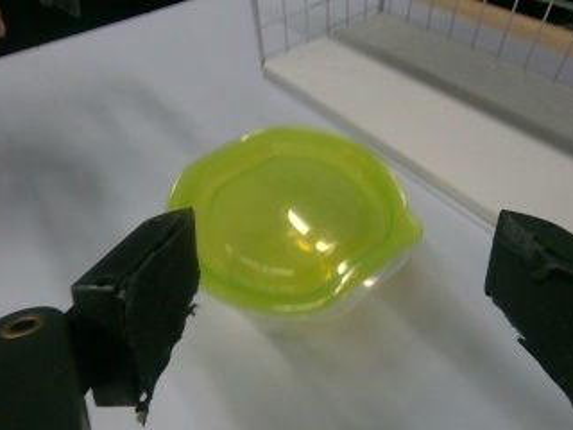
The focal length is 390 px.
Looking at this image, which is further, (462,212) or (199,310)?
(462,212)

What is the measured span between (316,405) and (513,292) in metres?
0.121

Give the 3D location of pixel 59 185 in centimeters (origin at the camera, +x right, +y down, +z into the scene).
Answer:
(-16.1, -2.1, 28.3)

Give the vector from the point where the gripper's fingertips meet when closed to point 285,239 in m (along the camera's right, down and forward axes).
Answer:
(-0.014, 0.004, 0.054)

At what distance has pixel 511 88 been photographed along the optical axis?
29.5cm

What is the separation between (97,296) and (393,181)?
5.40 inches

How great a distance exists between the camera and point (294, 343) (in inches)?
7.65

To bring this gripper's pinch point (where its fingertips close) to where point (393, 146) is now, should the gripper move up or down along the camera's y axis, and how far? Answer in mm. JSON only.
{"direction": "up", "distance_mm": 54}

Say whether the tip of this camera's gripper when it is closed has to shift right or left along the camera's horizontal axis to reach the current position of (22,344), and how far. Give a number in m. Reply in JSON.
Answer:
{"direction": "left", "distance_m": 0.053}

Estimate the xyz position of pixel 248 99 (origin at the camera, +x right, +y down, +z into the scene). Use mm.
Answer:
(-33, -99, 337)

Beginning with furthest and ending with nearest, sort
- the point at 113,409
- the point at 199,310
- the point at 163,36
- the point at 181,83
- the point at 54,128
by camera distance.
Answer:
the point at 163,36 → the point at 181,83 → the point at 54,128 → the point at 199,310 → the point at 113,409

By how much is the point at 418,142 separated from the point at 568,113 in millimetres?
116

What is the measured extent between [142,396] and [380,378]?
137 mm

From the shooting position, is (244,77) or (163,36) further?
(163,36)

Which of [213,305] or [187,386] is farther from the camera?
[213,305]

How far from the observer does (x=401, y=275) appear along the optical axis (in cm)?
21.4

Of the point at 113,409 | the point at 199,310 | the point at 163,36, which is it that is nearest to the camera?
the point at 113,409

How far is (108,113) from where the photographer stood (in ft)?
1.106

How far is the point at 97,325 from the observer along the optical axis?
0.216ft

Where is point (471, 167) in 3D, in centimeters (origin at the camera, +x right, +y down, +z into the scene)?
(12.0, -3.1, 24.5)

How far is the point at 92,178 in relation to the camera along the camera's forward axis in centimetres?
28.5

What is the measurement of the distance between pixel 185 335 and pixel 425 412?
0.395ft

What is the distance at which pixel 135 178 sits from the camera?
0.282 m

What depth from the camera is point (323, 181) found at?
0.613ft

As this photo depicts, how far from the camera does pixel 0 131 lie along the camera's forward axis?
0.331 meters

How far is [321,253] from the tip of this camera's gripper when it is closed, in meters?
0.047
